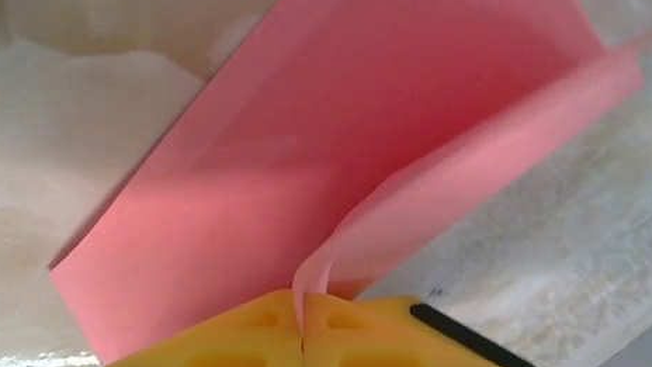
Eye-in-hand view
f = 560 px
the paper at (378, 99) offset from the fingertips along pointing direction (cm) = 3
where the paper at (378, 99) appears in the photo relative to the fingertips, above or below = above
